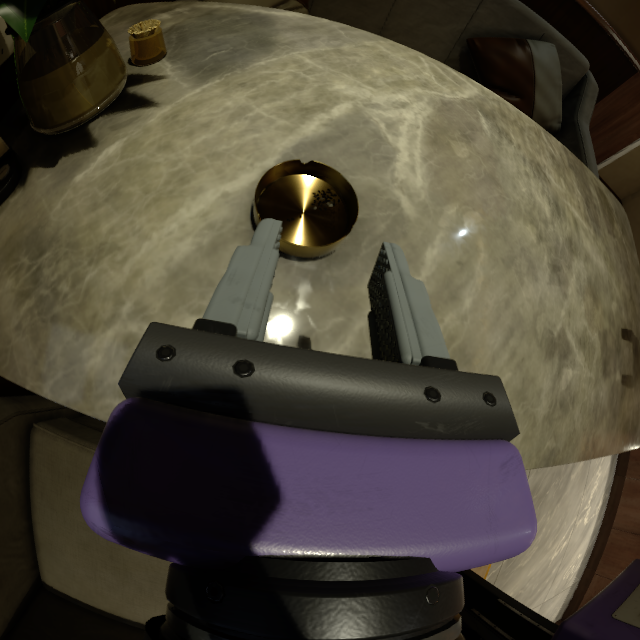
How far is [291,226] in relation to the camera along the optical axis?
29.9cm

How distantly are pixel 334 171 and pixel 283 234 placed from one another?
0.09 metres

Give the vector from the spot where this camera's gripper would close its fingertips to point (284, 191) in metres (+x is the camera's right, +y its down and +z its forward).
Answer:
(-0.042, -0.104, 0.155)

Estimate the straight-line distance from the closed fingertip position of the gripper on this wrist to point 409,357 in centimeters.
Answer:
7.8

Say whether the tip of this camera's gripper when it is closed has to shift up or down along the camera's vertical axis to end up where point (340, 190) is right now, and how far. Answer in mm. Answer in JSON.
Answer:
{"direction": "up", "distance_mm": 110}

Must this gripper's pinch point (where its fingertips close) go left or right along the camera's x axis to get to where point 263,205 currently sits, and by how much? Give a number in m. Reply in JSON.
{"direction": "left", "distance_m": 0.062}

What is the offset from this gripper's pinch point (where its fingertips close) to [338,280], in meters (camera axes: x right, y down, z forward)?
(0.015, -0.007, 0.152)

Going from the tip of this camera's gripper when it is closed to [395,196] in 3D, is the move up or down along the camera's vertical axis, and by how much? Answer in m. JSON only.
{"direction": "up", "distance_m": 0.116}

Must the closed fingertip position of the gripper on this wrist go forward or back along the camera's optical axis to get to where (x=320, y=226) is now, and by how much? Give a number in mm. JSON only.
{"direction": "forward", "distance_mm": 157}

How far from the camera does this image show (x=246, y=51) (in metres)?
0.34

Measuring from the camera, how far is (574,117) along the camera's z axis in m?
0.76

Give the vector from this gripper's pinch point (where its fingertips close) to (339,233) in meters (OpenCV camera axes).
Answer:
(0.017, -0.058, 0.160)

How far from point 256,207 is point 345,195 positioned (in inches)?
4.06

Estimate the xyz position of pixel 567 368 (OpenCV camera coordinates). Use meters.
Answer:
(0.397, 0.078, 0.371)

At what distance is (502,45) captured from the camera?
64.6cm

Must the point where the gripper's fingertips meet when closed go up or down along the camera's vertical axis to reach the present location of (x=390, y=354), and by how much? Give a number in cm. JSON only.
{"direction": "down", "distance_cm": 4.5}

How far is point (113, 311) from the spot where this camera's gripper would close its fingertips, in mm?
223

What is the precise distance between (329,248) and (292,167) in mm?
102

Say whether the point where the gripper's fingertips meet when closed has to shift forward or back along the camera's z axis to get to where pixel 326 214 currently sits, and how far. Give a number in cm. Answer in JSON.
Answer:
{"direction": "forward", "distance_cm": 16.1}

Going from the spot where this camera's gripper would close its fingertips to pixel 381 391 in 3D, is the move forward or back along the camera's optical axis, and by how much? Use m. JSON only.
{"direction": "back", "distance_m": 0.085}
